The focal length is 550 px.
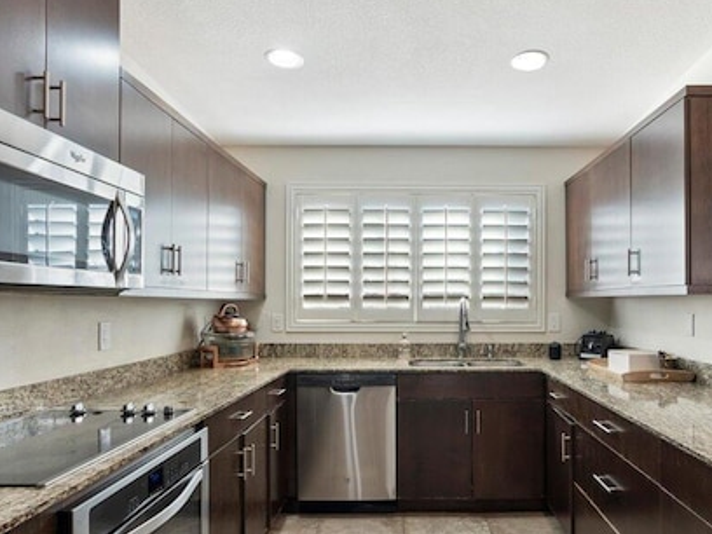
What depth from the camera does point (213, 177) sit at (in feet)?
10.4

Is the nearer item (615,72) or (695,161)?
(695,161)

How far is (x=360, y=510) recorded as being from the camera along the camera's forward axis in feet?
10.9

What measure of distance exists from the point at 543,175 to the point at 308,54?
6.76 ft

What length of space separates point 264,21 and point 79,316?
1.45 metres

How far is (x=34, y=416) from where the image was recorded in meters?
1.99

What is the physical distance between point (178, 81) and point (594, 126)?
8.23ft

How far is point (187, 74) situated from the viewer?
298 centimetres

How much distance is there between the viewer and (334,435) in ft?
10.9

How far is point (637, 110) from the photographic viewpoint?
10.6ft

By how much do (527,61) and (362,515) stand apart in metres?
2.68

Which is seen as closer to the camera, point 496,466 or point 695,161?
point 695,161

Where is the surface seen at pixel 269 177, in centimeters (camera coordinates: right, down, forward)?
(-60, -64, 416)

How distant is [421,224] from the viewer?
399cm

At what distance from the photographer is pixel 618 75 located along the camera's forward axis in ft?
9.06

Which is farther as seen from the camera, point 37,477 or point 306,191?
point 306,191

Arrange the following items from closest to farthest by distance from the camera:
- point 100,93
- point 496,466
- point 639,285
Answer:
point 100,93
point 639,285
point 496,466

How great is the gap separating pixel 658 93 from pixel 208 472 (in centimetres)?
294

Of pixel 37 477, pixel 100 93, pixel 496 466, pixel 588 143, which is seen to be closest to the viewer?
pixel 37 477

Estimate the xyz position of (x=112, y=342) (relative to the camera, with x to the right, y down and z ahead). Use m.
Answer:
(-1.12, 0.36, 2.70)

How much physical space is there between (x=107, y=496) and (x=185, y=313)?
7.14ft

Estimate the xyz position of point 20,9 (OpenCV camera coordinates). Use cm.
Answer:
(-83, -64, 154)

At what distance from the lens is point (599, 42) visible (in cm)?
244
